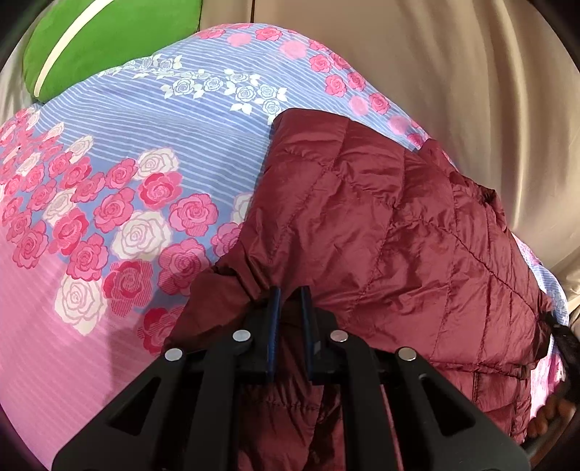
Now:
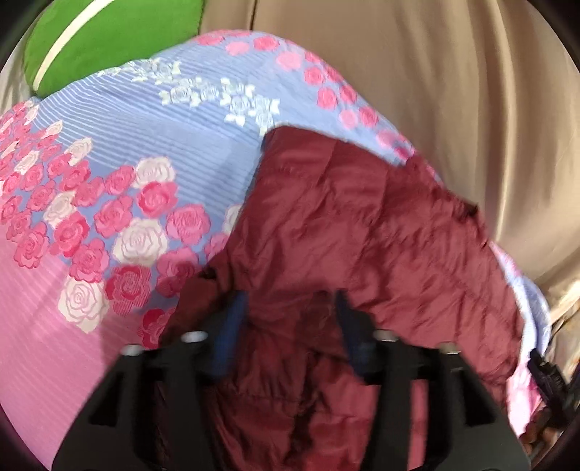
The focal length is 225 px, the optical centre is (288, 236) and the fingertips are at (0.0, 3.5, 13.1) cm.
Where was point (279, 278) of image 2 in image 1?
[300, 272]
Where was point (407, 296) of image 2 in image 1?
[437, 281]
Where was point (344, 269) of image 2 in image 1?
[369, 257]
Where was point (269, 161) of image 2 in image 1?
[279, 146]
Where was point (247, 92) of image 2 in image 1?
[253, 81]
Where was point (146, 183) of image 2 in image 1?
[149, 174]
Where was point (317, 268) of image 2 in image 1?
[340, 258]
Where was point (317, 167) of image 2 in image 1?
[331, 149]
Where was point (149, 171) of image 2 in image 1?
[152, 162]
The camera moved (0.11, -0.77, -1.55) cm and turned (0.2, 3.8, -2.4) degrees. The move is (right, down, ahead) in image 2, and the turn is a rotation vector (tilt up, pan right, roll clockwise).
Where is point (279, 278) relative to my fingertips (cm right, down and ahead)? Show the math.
Match in image 1: (300, 272)
Lens distortion: small
With the camera's turn undone = (300, 272) rotated by (-0.2, -3.8, 2.4) degrees = (284, 273)
Disparity in x = 284 − 279 = 5 px, too small to triangulate
Depth ≈ 13.0 cm
Right of the camera = (x − centre x) × depth / focal length = (279 − 288) × 13.0 / 225 = -0.5 cm
Down from the camera = (y − centre y) × depth / focal length = (278 − 236) × 13.0 / 225 = 2.4 cm
Offset = (right, down, depth) − fingertips = (-0.5, 2.4, 13.0) − (0.0, 3.5, 13.1) = (-0.5, -1.1, -0.1) cm
Between the fingers? yes
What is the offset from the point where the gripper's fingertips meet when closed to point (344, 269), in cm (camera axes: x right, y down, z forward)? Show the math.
Match in image 1: (369, 257)
Lens distortion: small
With the camera's turn undone = (369, 257) rotated by (-0.2, -3.8, 2.4) degrees = (352, 260)
Disparity in y = 260 − 269 = -9 px, too small to triangulate
Depth ≈ 14.4 cm
Right of the camera = (x − centre x) × depth / focal length = (344 − 288) × 14.4 / 225 = 3.6 cm
Down from the camera = (y − centre y) × depth / focal length = (269 − 236) × 14.4 / 225 = 2.1 cm
Offset = (right, down, depth) − fingertips = (3.6, 2.1, 14.4) − (0.0, 3.5, 13.1) = (3.6, -1.4, 1.3) cm
Between the fingers? no
